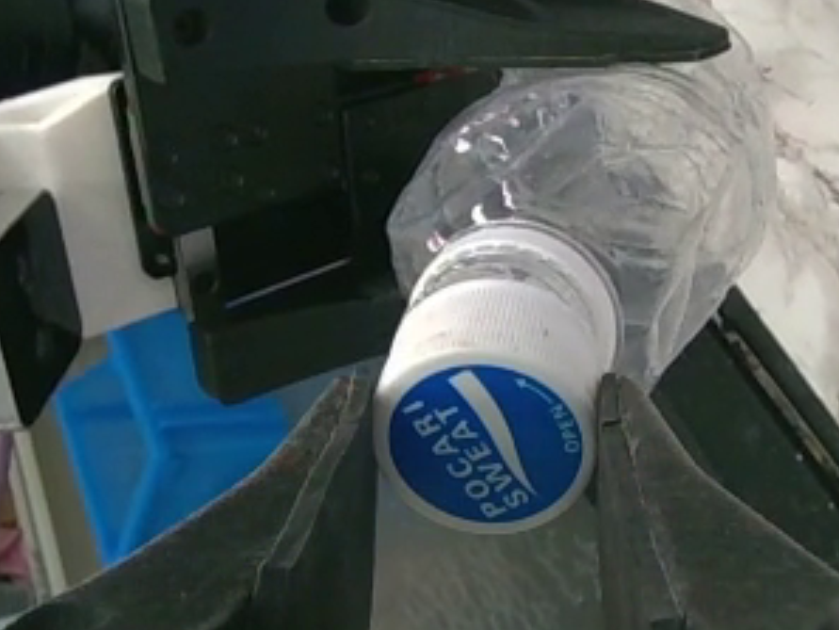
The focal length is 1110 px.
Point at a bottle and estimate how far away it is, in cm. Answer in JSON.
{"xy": [583, 213], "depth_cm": 17.8}
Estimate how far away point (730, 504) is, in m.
0.096
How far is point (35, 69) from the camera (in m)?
0.292
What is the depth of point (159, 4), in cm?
22.2
